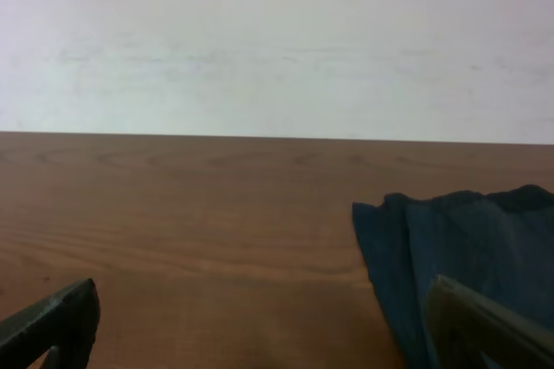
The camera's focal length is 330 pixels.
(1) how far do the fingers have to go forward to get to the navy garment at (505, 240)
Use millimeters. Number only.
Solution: 212
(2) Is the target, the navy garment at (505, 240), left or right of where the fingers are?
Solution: right
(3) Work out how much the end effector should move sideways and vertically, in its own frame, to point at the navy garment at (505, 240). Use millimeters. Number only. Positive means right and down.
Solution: 249, 122
